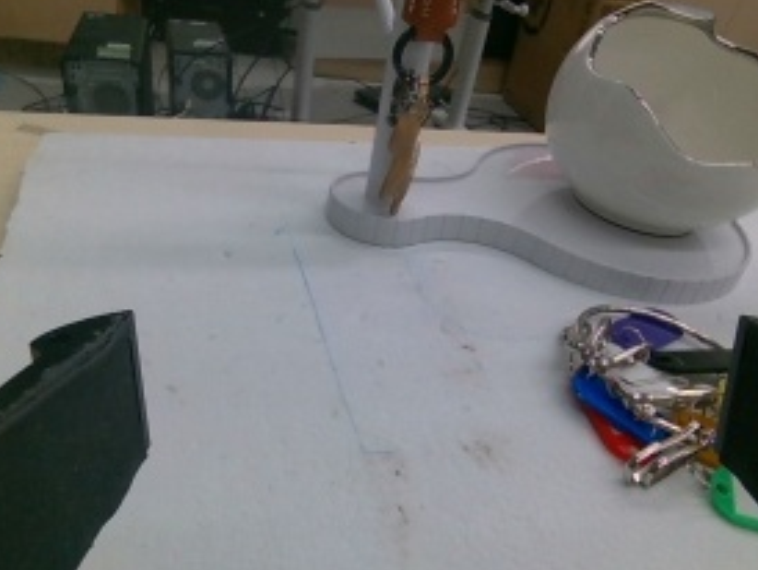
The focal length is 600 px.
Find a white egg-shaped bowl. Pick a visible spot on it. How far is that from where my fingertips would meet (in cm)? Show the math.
Where the fingertips would meet: at (422, 343), depth ≈ 11.4 cm
White egg-shaped bowl: at (687, 89), depth ≈ 36.8 cm
Ahead = object depth - fingertip depth = 36.8 - 11.4 = 25.4 cm
Right of the fingertips ≈ 18.6 cm
Down from the fingertips ≈ -14.0 cm
Straight-line distance = √(ahead² + right² + down²) = √(25.4² + 18.6² + (-14.0)²) = 34.5 cm
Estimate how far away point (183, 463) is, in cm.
19.1
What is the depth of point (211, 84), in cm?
157.0
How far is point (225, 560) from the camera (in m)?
0.168
